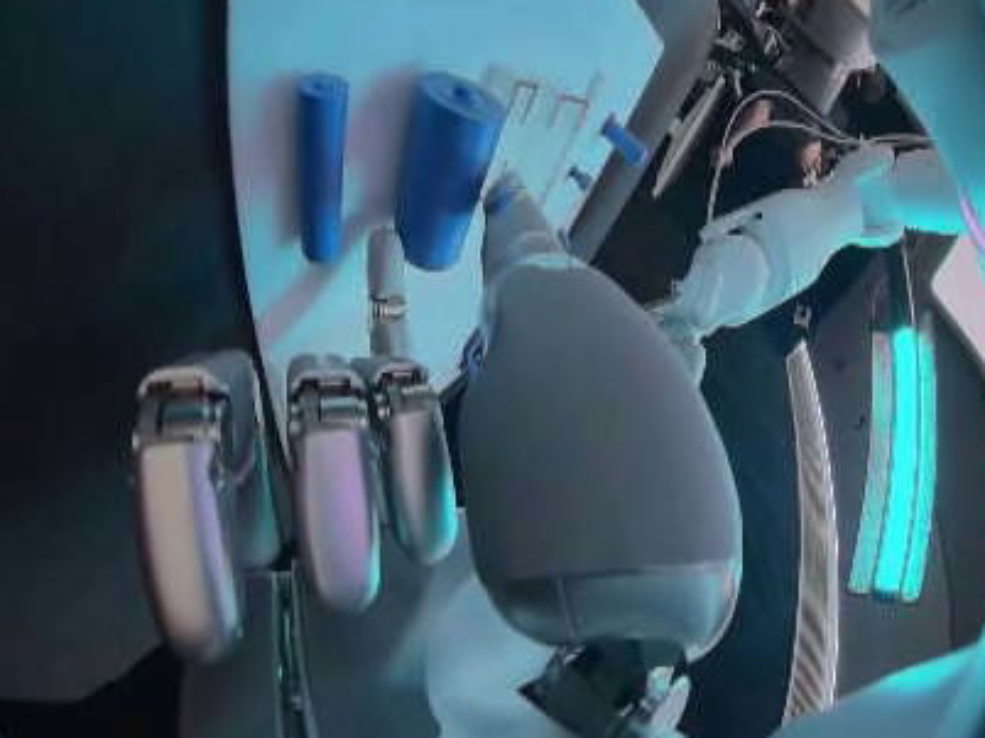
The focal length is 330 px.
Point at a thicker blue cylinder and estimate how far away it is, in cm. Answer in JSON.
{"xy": [449, 170], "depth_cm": 10.9}
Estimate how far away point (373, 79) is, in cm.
9.7
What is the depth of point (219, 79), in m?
0.064
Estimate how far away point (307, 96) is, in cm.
7.3
